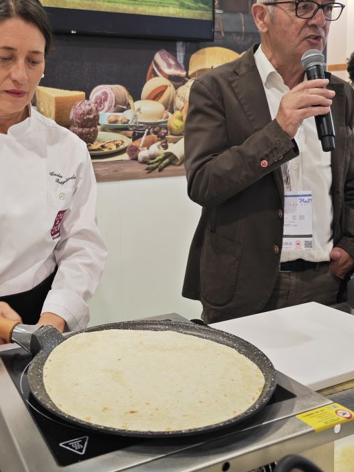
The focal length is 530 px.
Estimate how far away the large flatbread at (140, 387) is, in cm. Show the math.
Endpoints: (43, 377), (264, 384)
Actual size ≈ 32.1 cm
Apparent size = √((264 - 43)² + (384 - 377)²) = 221 px
Depth = focal length × actual size / apparent size = 530 × 32.1 / 221 = 77.0 cm
